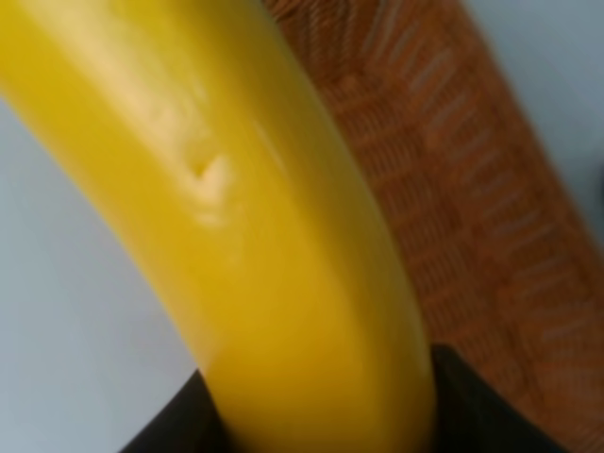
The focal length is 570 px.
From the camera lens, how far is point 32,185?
11.88 inches

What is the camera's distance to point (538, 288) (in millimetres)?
309

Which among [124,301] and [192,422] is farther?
[124,301]

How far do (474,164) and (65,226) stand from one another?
22.0cm

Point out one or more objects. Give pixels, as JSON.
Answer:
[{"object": "banana", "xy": [256, 209]}]

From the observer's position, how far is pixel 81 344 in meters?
0.29

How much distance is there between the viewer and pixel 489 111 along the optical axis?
301mm

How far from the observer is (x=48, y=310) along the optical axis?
0.947 feet

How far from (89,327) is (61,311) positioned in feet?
0.05

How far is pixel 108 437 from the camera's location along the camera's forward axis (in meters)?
0.28

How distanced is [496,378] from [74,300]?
0.745 ft

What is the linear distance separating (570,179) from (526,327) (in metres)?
0.12

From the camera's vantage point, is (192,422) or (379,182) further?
(379,182)

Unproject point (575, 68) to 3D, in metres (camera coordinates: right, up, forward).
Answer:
(0.182, 0.110, 0.393)

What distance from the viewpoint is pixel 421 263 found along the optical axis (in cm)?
31.6

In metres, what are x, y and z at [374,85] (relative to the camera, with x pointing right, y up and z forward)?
(0.039, 0.084, 0.333)

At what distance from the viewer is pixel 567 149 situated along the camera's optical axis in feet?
1.25
